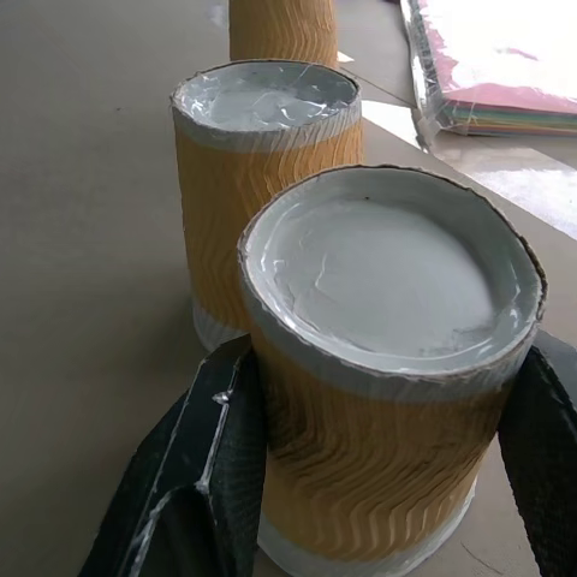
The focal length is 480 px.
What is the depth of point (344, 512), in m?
0.088
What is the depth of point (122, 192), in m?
0.234
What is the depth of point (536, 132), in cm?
27.7
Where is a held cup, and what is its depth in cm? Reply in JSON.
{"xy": [393, 361], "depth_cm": 6.9}
